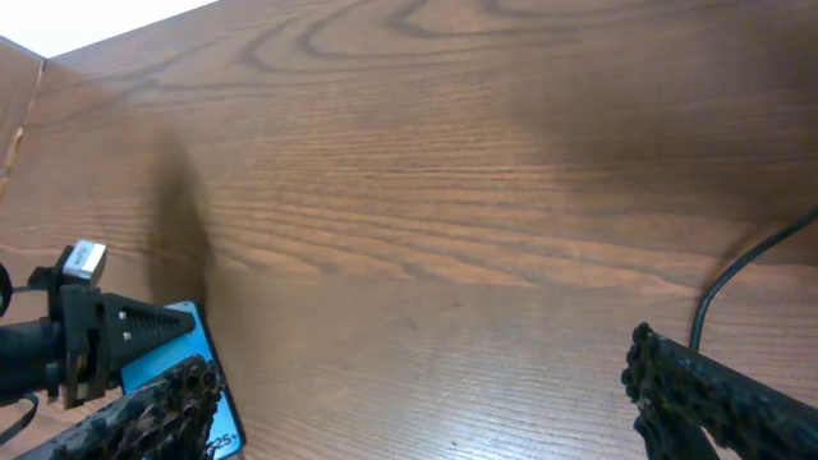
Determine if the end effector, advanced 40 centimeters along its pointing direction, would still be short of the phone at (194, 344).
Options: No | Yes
No
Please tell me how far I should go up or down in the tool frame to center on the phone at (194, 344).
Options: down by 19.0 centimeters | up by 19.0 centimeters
down by 19.0 centimeters
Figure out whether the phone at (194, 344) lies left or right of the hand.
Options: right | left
left
